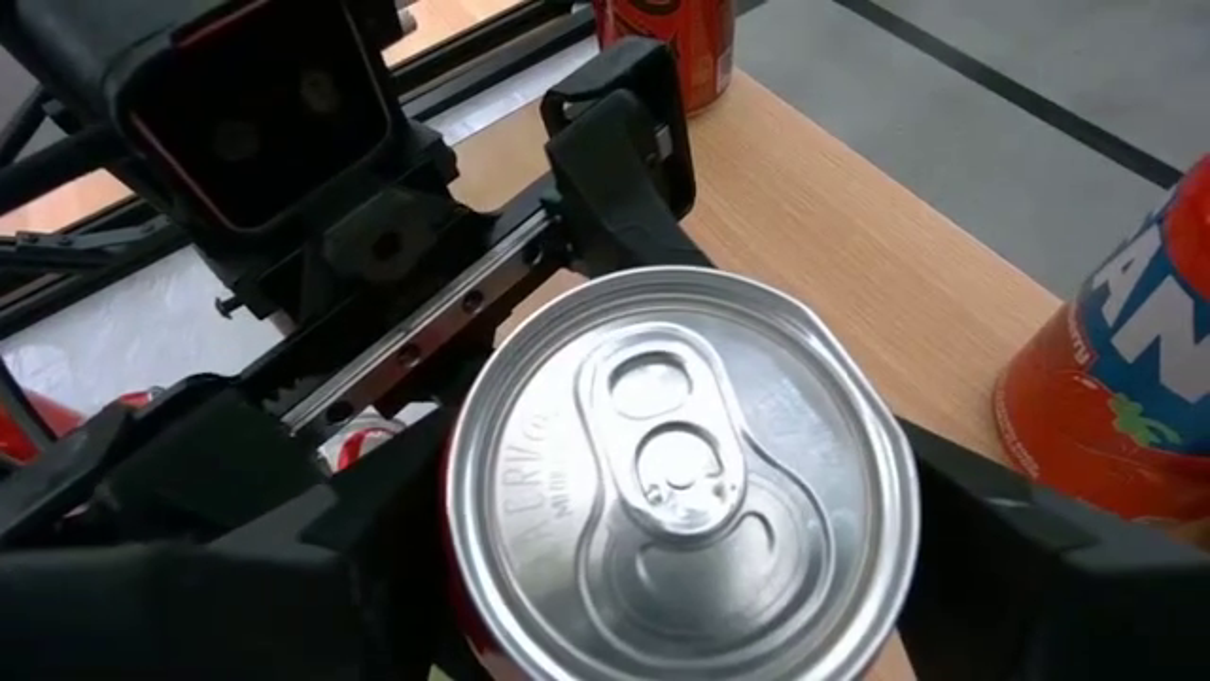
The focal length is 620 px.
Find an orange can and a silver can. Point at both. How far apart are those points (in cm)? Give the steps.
Orange can: at (1103, 388), depth ≈ 15.7 cm
Silver can: at (683, 494), depth ≈ 7.3 cm
Offset in the image plane ≈ 12.0 cm
Depth offset = 15.7 - 7.3 = 8.4 cm
Distance = sqrt(offset in the image plane^2 + depth offset^2) = sqrt(12.0^2 + 8.4^2) = 14.6 cm
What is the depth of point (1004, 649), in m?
0.069
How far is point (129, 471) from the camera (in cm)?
10.4
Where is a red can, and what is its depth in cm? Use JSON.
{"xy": [694, 38], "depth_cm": 27.0}
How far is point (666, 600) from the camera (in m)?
0.069
